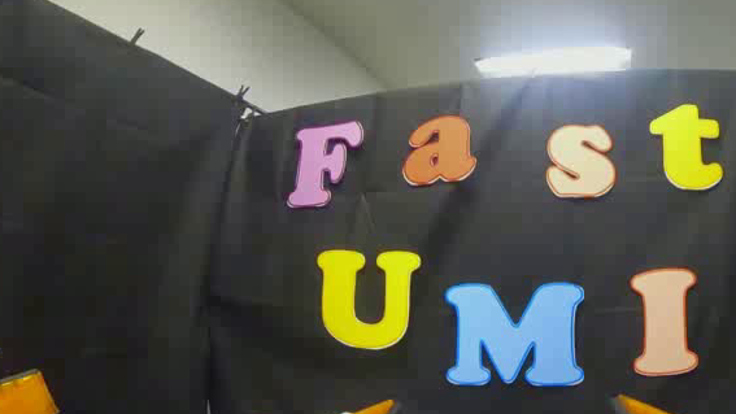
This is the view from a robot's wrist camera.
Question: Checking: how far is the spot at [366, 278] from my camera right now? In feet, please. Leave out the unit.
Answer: 3.9

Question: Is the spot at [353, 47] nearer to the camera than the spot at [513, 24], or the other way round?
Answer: spot at [513, 24]

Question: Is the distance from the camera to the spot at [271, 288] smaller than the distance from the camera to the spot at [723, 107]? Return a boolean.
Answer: False

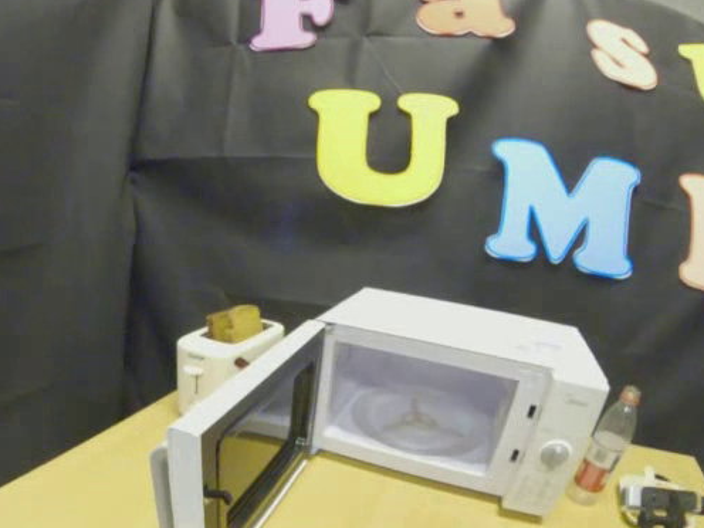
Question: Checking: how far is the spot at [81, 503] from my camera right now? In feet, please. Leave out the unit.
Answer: 1.6

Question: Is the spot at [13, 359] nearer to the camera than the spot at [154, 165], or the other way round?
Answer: spot at [13, 359]

